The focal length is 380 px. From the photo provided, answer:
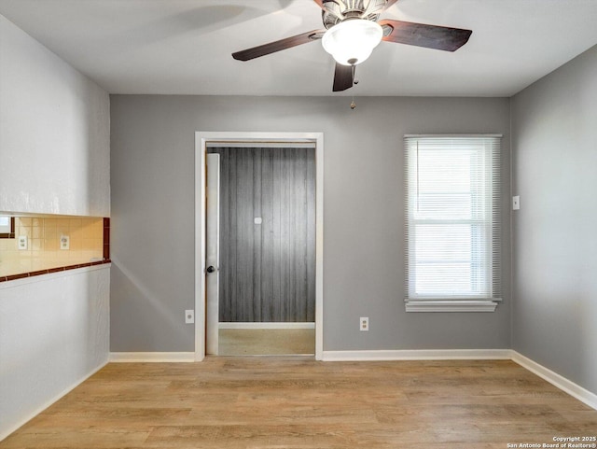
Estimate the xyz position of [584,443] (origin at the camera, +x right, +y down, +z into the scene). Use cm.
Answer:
(164, 126, 219)

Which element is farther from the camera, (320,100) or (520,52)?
(320,100)

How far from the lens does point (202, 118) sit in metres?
3.54

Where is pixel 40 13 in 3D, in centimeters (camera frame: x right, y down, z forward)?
(-148, -121, 218)

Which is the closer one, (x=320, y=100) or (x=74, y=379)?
(x=74, y=379)

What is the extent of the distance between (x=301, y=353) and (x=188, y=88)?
111 inches

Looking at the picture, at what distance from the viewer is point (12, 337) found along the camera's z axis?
233 cm

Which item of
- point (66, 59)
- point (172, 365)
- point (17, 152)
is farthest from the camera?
point (172, 365)

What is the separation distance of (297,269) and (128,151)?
2515mm

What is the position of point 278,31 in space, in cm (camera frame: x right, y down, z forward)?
(-13, -121, 238)

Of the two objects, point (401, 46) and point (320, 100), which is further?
point (320, 100)

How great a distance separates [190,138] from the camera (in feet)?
11.6

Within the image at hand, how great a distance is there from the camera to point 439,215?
3549 mm

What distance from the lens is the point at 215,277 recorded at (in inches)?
148

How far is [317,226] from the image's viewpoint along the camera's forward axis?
355 centimetres

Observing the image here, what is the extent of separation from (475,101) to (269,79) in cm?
197

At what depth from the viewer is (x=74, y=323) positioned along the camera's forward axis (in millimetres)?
2980

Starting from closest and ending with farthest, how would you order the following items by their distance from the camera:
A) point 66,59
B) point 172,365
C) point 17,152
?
point 17,152
point 66,59
point 172,365

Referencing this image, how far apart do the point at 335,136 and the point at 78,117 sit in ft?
7.15

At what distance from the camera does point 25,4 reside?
2.09m

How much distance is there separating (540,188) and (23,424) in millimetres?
4135

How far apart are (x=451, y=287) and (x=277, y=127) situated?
2.22 metres

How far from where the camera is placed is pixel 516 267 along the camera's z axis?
3.51 meters
